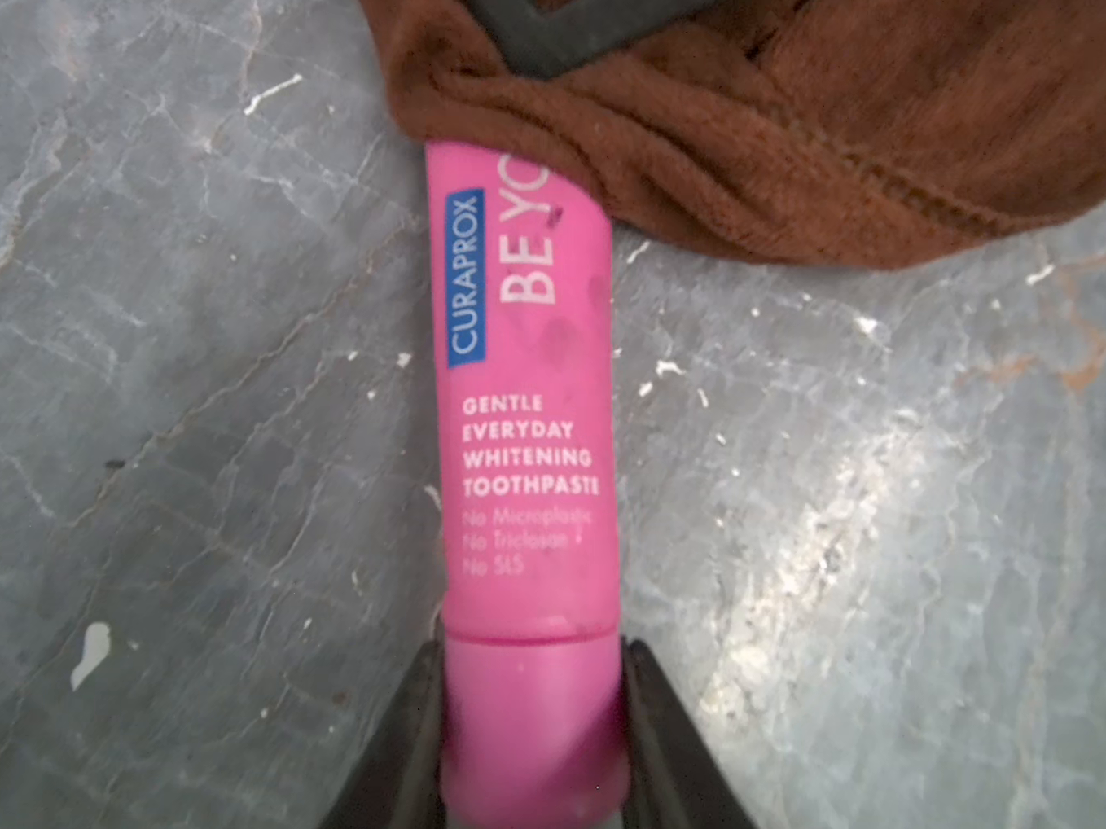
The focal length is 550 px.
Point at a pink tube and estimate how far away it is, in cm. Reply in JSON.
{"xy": [533, 772], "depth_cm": 7.2}
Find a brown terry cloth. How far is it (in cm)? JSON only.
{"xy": [903, 107], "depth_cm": 11.3}
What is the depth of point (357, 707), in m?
0.103
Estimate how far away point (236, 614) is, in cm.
10.7
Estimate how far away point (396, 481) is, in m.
0.111
